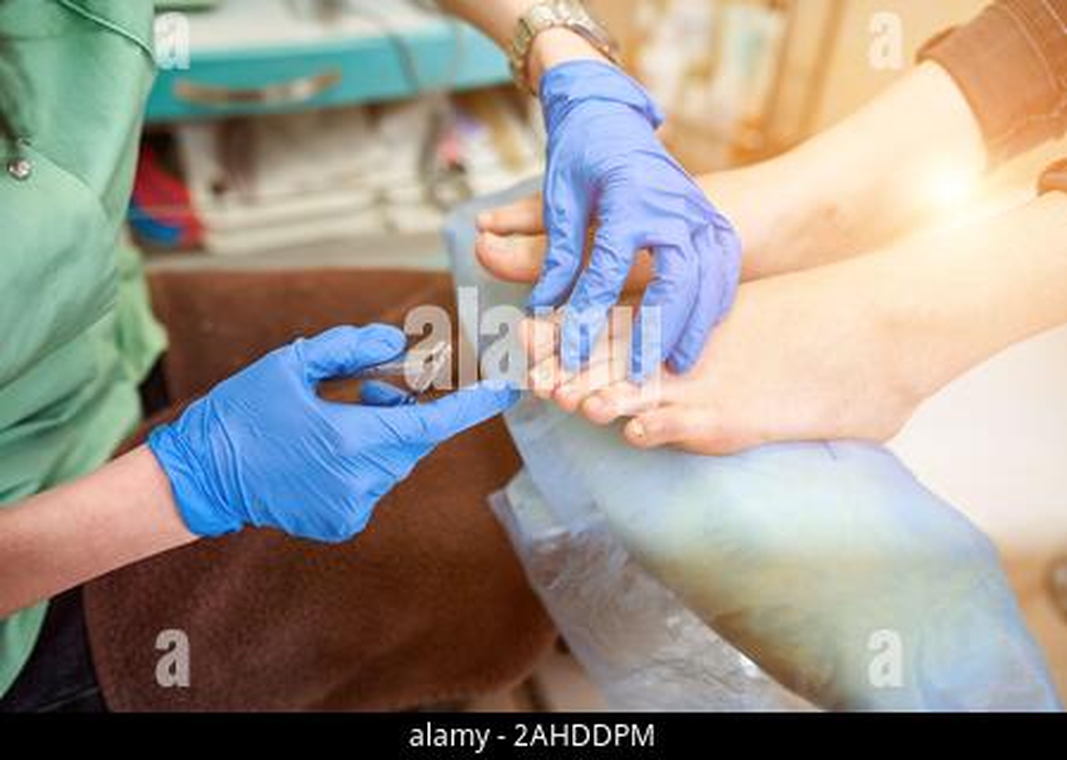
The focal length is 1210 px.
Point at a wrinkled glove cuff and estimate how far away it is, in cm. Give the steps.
Pixel: (592, 86)
Edges: (543, 86), (657, 105)
Size in pixels = √((657 − 543)² + (105 − 86)²) = 116 px
Physical size ≈ 7.0 cm
Depth = focal length × physical size ÷ size in pixels = 1210 × 7.0 ÷ 116 = 73.0 cm
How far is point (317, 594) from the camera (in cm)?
72.9
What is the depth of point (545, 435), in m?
0.72
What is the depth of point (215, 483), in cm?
63.8
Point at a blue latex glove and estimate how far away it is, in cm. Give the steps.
Pixel: (307, 440)
Edges: (169, 478), (516, 393)
Size in pixels = √((516 − 169)² + (478 − 393)²) = 357 px
Physical size ≈ 18.9 cm
Depth = focal length × physical size ÷ size in pixels = 1210 × 18.9 ÷ 357 = 64.1 cm
